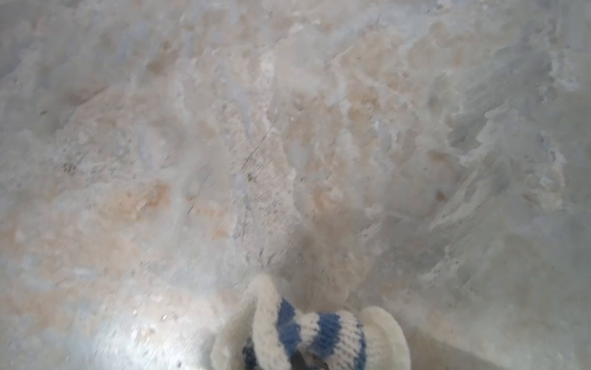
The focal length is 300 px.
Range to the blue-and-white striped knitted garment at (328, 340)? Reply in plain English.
Maybe 0.101 m.
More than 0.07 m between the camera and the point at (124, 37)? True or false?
True
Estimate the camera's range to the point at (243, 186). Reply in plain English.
The point at (243, 186) sits about 0.142 m away.
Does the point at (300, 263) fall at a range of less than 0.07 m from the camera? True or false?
False
